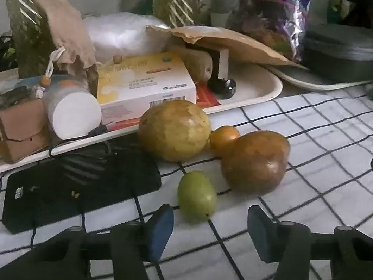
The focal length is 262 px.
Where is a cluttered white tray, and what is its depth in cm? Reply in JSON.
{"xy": [248, 92], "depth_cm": 32.8}
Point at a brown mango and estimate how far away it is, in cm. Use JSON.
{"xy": [255, 161], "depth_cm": 18.7}
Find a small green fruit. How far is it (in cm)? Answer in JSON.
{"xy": [196, 197], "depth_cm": 17.7}
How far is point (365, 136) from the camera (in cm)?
26.7
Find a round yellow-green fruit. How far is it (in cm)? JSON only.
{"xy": [174, 129], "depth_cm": 20.5}
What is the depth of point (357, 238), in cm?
8.1
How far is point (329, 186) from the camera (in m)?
0.212
